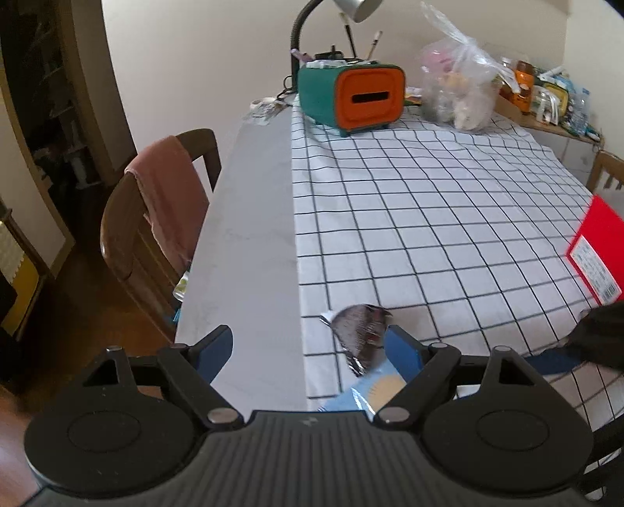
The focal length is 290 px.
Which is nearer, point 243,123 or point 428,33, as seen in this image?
point 243,123

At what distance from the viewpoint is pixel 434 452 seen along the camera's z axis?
4.5 centimetres

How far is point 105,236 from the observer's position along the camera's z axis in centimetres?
34.8

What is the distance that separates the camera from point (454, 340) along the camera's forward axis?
237 millimetres

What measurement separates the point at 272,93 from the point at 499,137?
0.705 m

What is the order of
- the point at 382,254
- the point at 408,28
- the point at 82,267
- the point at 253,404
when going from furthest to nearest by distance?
the point at 82,267, the point at 408,28, the point at 382,254, the point at 253,404

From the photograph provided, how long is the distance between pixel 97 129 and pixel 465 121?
2577 mm

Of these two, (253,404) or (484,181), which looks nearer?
(253,404)

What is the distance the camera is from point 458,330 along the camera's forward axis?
24.4cm

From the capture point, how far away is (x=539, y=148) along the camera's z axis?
0.555 meters

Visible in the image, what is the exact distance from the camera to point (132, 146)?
226.5cm

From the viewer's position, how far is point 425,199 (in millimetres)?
388

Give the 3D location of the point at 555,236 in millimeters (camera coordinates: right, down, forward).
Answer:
(375, -36, 326)

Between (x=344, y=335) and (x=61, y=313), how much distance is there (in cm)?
177.2

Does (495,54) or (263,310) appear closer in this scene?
(263,310)

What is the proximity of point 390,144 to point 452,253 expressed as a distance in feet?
0.981

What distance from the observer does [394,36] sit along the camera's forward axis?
29.01 inches

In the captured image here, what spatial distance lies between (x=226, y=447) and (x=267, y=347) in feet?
0.663

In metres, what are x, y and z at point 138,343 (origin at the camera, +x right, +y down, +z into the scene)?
(-0.767, 0.372, 1.107)

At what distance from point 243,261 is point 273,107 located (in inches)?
22.18

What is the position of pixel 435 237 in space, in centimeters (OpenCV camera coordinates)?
(15.4, -2.8, 33.2)

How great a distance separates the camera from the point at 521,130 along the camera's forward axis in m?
0.622

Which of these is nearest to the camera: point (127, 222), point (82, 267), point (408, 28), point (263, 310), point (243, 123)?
point (263, 310)
